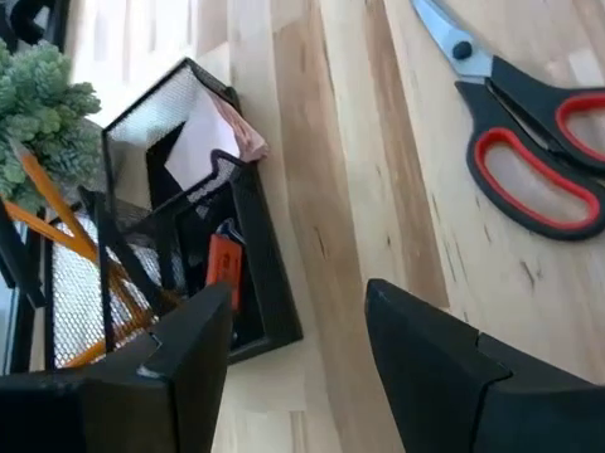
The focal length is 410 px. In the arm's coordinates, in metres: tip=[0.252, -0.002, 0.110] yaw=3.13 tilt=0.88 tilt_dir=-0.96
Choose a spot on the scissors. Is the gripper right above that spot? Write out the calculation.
Scissors: at (546, 139)
Spot straight below the gripper: (435, 332)
Gap right in the picture ≈ 0.065 m
Gap up in the picture ≈ 0.089 m
Picture right, in the arm's axes = (cos(yaw), sin(yaw)) = (cos(3.13), sin(3.13)) = (-1.000, 0.012)
Picture up, in the arm's axes = (-sin(yaw), cos(yaw)) = (-0.012, -1.000)
Move = gap right · picture right + gap up · picture up = 0.065 · (-1.000, 0.012) + 0.089 · (-0.012, -1.000) = (-0.066, -0.088) m
Target = tip + move = (0.252, -0.002) + (-0.066, -0.088) = (0.186, -0.090) m
Distance to move = √((-0.066)² + (-0.088)²) = 0.110 m
Lined up (within 0.02 m)? 0.110 ≥ 0.02, so no
